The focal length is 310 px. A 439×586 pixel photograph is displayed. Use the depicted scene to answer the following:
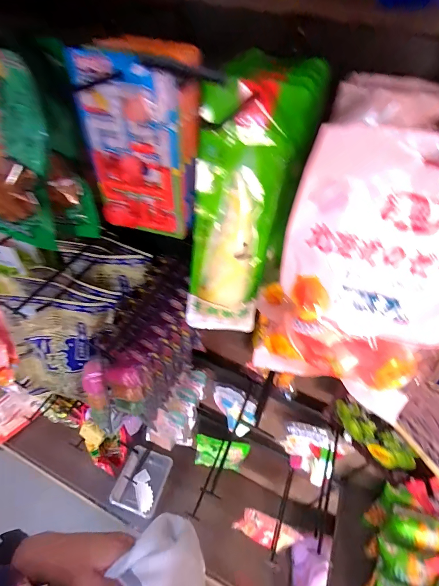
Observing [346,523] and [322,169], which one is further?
[346,523]

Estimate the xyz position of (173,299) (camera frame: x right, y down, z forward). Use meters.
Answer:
(-0.069, 0.010, 0.463)

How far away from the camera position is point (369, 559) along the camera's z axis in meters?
0.719

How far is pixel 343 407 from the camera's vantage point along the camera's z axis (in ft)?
1.751

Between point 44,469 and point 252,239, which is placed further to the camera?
point 44,469

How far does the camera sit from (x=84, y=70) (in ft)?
0.943

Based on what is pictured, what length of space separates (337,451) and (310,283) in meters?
0.530

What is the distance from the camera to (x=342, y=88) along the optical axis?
26.7 centimetres

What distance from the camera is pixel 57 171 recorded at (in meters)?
0.396

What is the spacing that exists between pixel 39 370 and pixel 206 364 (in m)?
0.334

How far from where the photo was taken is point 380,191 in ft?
0.702

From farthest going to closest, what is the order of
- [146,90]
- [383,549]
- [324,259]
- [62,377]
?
1. [383,549]
2. [62,377]
3. [146,90]
4. [324,259]

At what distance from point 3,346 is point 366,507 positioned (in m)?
1.028

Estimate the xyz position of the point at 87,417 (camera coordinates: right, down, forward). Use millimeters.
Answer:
(-331, 311, 773)

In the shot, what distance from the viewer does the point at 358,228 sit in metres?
0.230

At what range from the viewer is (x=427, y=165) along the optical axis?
0.639 ft

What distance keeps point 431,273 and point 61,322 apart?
0.474 metres

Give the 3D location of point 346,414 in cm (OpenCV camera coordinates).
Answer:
(22.1, 21.1, 53.6)

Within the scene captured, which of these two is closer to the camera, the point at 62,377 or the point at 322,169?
the point at 322,169

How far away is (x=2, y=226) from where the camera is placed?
16.64 inches

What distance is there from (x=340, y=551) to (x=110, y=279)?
86.8 cm

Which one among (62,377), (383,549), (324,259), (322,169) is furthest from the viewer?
(383,549)

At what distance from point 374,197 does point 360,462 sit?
0.766 metres
